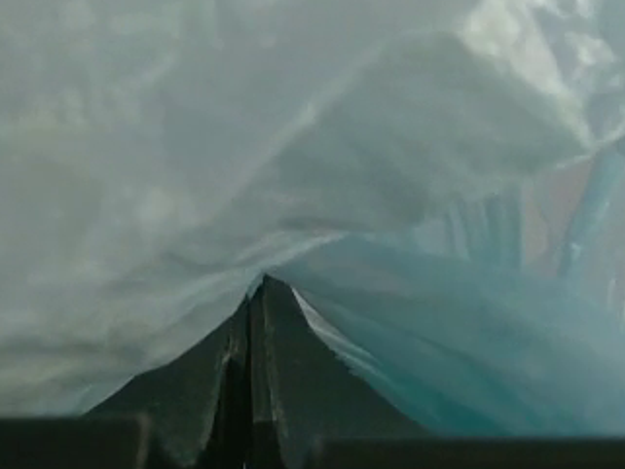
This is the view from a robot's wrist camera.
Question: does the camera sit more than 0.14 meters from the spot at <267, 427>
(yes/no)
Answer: no

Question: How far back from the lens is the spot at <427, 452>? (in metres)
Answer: 0.034 meters

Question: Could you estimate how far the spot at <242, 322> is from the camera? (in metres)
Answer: 0.116 meters

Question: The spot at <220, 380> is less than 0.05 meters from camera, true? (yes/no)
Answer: no

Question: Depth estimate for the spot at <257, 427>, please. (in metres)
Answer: 0.081 meters

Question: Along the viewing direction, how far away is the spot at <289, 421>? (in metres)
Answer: 0.080 meters

